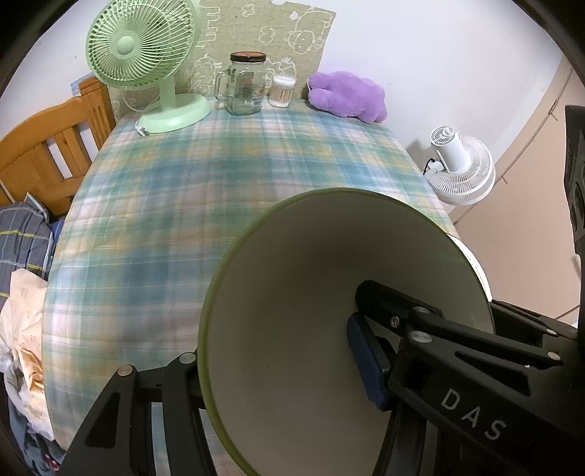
How far off is the point at x=375, y=182 from whoever took this picture?
=> The point at x=375, y=182 lies at roughly 37.1 centimeters from the camera.
Is the point at x=479, y=260 at a shallower depth than the point at x=325, y=259? Answer yes or no.
=> no
depth check: the point at x=362, y=165 vs the point at x=258, y=161, which is farther
=> Between the point at x=362, y=165 and the point at x=258, y=161, the greater distance from the camera belongs to the point at x=362, y=165.
Figure out whether the point at x=361, y=410 or the point at x=229, y=393 is nearer the camera.
=> In the comparison between the point at x=229, y=393 and the point at x=361, y=410, the closer to the camera is the point at x=229, y=393.
